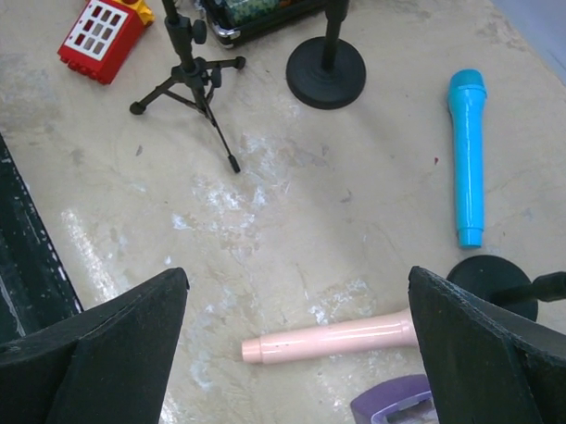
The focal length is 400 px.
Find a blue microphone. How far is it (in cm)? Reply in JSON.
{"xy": [465, 92], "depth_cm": 50.9}
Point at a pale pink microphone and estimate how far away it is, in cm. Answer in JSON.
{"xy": [381, 332], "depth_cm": 42.8}
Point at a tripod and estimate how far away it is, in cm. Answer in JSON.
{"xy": [198, 73], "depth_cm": 43.8}
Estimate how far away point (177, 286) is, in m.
0.133
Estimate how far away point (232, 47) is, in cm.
56.2
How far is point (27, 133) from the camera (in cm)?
51.3
